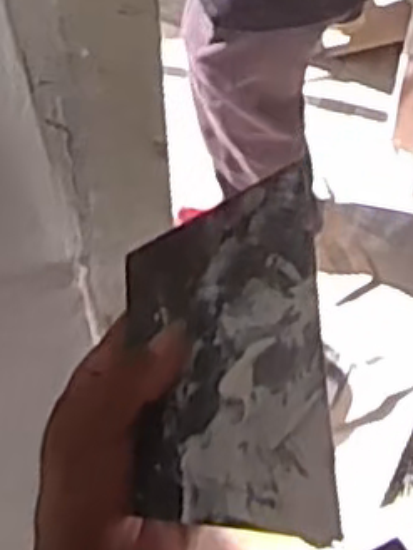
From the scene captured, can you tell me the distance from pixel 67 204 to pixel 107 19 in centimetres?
11.8

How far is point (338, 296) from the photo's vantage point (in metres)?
1.973

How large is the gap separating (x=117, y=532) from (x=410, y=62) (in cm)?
158.7

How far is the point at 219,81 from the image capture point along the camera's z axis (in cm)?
142.2

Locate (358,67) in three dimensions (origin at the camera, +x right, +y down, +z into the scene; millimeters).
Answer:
(336, -458, 2254)

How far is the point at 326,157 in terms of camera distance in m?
2.173

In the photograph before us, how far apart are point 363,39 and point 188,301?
1.896 m

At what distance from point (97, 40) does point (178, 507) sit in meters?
0.194

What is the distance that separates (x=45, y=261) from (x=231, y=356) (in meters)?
0.110

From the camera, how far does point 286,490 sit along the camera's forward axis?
0.407 metres

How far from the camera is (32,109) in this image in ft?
1.288

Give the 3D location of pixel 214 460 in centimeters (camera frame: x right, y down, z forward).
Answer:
(0.4, 7.5, 42.9)

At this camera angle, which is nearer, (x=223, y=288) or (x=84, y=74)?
(x=84, y=74)

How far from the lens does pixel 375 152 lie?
86.15 inches

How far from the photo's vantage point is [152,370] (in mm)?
434

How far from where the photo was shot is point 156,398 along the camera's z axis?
1.448 ft

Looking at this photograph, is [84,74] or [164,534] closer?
[84,74]

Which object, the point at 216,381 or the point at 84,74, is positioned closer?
the point at 84,74

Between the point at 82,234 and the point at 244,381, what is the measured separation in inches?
4.41

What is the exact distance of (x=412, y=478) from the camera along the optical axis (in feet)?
6.155

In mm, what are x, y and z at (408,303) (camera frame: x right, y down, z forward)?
(386, 55, 1969)
